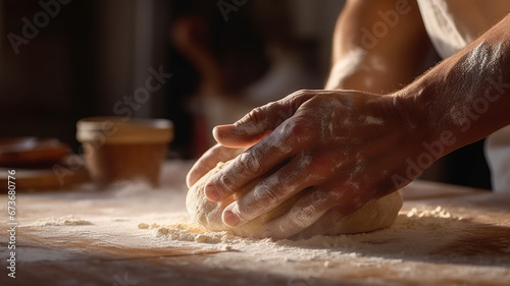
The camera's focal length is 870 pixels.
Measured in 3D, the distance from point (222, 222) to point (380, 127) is 16.1 centimetres.
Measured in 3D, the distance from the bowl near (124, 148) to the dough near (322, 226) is 37.7 centimetres.
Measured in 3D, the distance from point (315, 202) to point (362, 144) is 6.5 centimetres.
